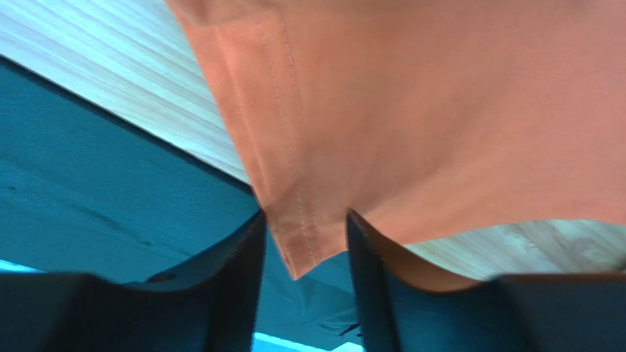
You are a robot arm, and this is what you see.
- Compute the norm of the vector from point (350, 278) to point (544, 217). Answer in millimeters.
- 107 millimeters.
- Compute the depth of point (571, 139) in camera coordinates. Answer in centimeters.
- 12.7 centimeters.
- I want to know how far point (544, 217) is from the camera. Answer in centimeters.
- 15.8 centimeters.
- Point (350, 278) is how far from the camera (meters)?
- 0.190 meters.
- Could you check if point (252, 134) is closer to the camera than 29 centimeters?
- Yes.
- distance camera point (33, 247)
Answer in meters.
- 0.160 meters.
